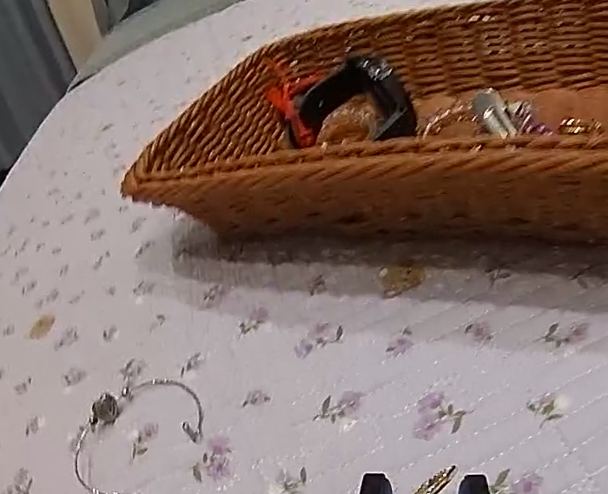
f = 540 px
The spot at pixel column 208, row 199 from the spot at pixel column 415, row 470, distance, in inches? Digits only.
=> 6.0
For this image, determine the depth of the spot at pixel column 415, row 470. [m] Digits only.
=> 0.147
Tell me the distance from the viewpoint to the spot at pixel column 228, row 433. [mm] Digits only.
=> 185
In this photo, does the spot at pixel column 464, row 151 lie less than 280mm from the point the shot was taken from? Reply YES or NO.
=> YES.
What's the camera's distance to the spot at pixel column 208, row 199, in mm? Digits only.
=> 243
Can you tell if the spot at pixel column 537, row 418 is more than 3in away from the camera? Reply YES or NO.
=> YES.
